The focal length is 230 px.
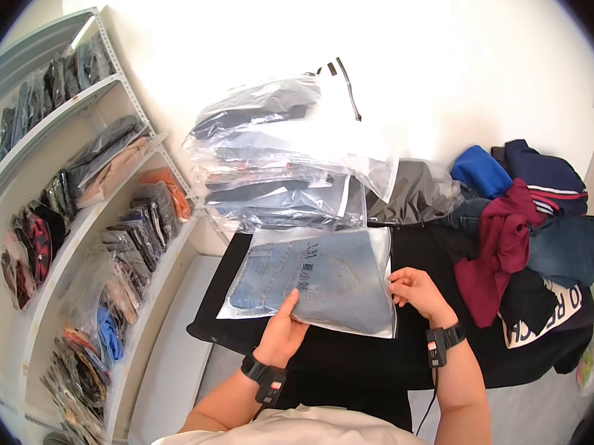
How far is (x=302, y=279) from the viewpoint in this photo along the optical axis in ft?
1.462

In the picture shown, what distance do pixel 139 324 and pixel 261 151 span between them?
777mm

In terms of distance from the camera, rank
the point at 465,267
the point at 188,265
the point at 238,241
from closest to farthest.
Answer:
the point at 465,267 < the point at 238,241 < the point at 188,265

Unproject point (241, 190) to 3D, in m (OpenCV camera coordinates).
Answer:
(-0.131, -0.076, 0.529)

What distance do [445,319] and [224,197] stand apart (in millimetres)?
557

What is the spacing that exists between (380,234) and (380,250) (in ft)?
0.178

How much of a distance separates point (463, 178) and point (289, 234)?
54.4cm

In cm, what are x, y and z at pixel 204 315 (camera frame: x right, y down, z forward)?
(-22.6, 22.4, 49.0)

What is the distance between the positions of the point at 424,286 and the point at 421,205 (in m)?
0.232

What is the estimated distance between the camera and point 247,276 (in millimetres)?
484

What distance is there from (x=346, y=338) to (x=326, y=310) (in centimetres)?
11.1

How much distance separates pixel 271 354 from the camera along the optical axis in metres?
0.323

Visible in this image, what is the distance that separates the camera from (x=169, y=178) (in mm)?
922

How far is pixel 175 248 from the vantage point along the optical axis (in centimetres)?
90.8

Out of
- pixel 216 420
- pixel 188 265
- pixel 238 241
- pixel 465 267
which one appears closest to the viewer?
pixel 216 420

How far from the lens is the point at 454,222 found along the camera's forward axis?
17.41 inches

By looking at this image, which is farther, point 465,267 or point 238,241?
point 238,241

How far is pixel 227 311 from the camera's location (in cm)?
43.4

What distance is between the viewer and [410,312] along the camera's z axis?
45.7 centimetres

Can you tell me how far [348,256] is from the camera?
48.9 cm

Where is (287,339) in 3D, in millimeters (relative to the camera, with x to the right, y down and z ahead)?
(-16, 195, 347)

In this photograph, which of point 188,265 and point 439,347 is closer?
point 439,347

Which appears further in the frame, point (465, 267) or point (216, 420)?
point (465, 267)
